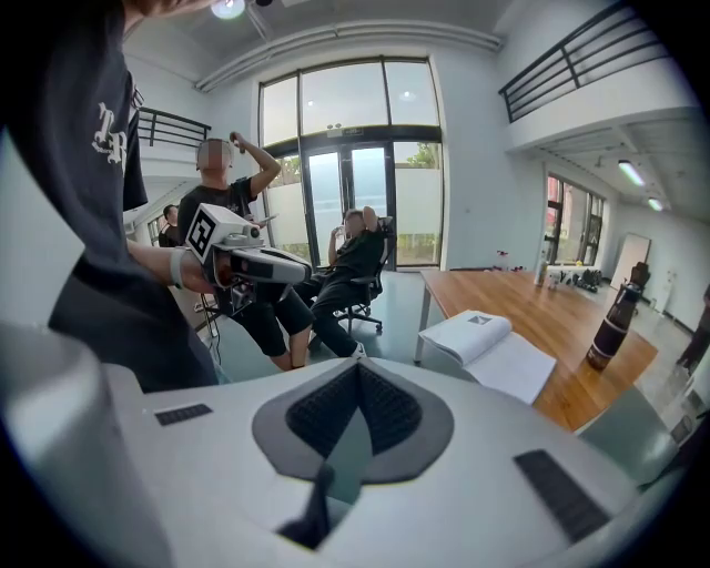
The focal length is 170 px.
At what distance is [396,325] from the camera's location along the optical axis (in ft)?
5.558

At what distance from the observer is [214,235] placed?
17.4 centimetres

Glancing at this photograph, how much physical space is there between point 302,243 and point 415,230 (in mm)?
2294

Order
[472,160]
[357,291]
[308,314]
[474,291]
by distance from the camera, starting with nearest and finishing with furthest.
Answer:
[474,291] → [308,314] → [357,291] → [472,160]

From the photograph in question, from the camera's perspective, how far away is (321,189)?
2.939 metres

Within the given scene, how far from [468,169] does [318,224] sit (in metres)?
2.939

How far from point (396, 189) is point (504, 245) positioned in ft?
7.702

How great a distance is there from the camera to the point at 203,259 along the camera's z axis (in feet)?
0.587

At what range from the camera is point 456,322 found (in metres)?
0.515

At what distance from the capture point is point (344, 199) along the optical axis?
2950mm

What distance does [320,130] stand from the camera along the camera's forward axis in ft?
8.263

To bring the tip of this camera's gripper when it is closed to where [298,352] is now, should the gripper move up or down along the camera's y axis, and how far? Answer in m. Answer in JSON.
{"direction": "down", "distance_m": 0.425}

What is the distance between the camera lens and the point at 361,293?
52.06 inches

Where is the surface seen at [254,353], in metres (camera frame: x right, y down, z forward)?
(-1.004, 0.743, 1.407)

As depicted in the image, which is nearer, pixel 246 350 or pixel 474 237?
pixel 246 350

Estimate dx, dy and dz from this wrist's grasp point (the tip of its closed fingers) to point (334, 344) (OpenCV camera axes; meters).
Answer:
(-0.158, 0.434, 1.054)

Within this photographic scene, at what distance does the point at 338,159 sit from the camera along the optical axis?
2700 mm

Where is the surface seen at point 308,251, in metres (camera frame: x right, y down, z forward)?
(-1.006, -0.549, 3.392)

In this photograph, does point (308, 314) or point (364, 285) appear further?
point (364, 285)

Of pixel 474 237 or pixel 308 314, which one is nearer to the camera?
pixel 308 314

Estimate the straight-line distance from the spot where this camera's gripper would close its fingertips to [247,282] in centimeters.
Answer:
19.9

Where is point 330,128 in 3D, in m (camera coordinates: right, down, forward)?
(-0.507, -2.790, 2.487)

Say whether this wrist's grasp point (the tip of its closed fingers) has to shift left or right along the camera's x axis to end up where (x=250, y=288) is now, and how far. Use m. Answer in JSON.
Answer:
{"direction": "left", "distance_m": 0.159}

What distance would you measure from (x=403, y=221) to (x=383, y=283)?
50.33 inches

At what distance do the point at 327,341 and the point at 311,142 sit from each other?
338.1 centimetres

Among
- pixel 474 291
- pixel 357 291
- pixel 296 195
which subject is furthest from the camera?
pixel 296 195

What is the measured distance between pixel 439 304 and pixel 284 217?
135.41 inches
